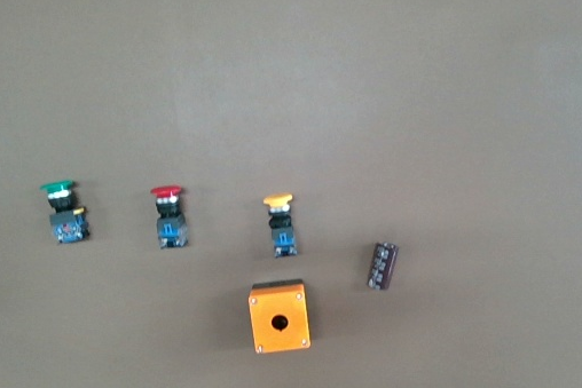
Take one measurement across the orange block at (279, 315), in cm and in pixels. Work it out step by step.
Real span: about 7.1 cm
Edge pixels: (251, 319), (306, 313)
Span in the image = sqrt((306 - 251)^2 + (319 - 313)^2) = 55 px
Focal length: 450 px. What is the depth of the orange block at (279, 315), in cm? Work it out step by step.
Distance = focal length * real span / span in the image = 450 * 7.1 / 55 = 58.1 cm
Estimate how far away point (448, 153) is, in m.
0.60
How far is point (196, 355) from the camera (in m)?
0.64
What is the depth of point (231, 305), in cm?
62.9
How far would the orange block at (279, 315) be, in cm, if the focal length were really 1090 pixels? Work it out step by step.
Distance = focal length * real span / span in the image = 1090 * 7.1 / 55 = 140.7 cm
